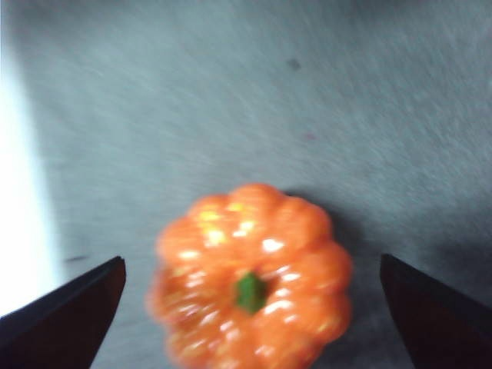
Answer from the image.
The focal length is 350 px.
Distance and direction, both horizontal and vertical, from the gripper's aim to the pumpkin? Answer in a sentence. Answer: Shift it 0.2 centimeters left and 0.6 centimeters down.
